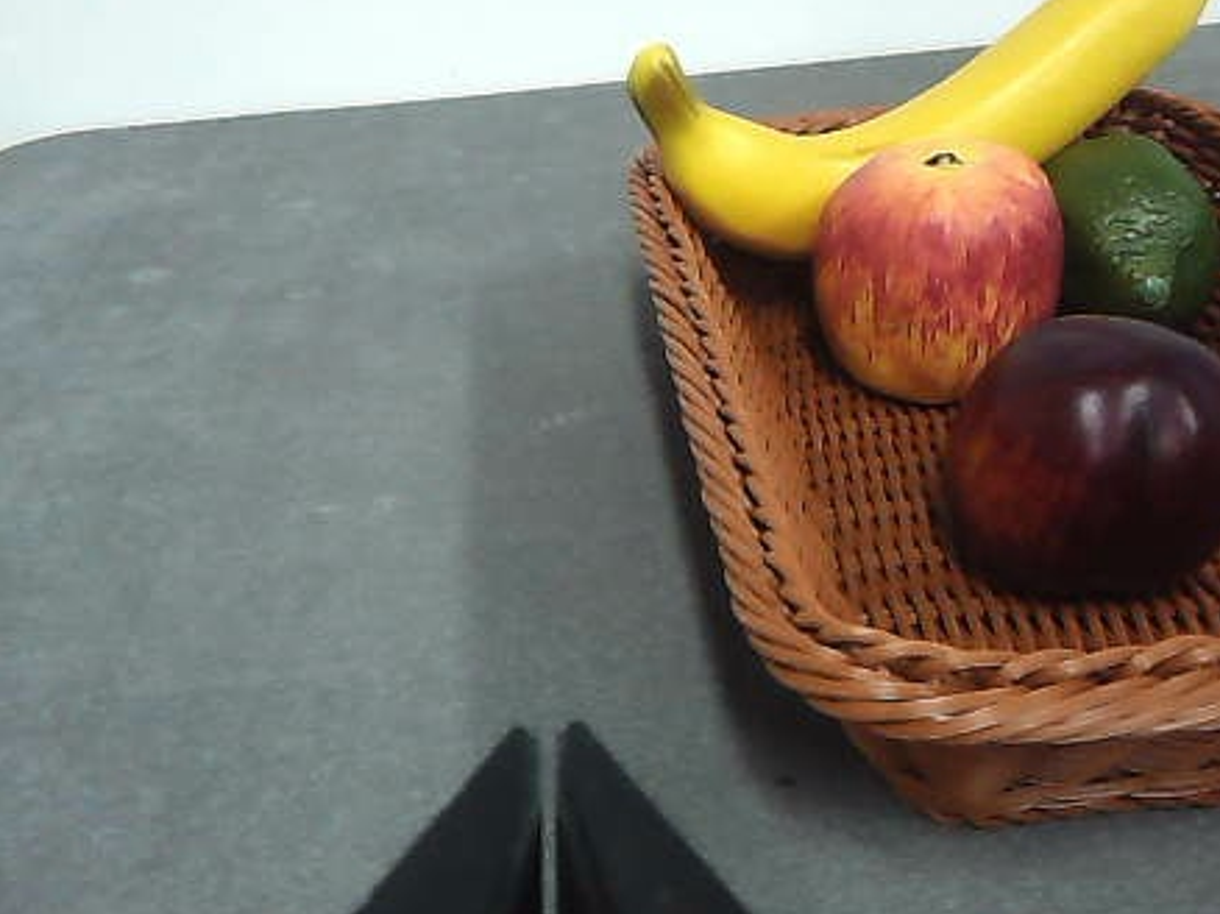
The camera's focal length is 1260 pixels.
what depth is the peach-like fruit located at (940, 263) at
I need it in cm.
34.1
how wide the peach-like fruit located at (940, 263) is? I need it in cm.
6.8
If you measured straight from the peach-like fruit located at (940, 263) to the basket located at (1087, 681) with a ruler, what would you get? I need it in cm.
16.1
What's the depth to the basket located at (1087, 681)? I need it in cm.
20.7
